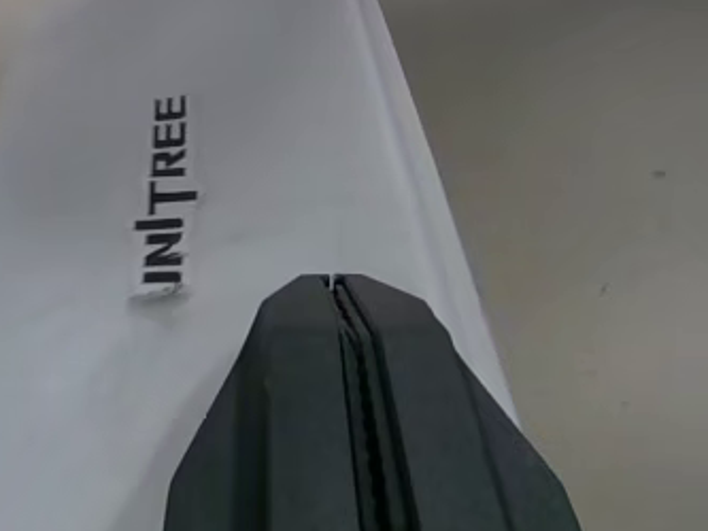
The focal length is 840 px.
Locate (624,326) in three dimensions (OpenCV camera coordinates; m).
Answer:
(0.045, 0.010, 0.147)

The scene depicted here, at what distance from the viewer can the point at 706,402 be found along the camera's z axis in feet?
0.448

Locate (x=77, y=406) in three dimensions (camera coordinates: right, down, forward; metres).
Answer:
(-0.035, 0.018, 0.105)

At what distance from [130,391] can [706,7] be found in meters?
0.186

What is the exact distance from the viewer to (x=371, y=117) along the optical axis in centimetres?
13.7

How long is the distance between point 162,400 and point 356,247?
34mm

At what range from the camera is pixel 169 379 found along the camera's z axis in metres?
0.103

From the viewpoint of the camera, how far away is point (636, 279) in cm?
15.4

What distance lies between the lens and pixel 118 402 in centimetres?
10.4

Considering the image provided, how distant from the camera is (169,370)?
0.105m

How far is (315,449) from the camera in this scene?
0.212 feet

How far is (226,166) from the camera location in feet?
0.430

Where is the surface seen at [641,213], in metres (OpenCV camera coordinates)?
(0.055, -0.010, 0.166)

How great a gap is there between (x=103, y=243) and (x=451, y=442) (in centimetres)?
7.5

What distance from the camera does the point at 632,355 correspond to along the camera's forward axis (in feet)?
0.468

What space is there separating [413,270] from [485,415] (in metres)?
0.047

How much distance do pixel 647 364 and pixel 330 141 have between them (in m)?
0.063

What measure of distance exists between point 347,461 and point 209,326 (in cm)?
4.8
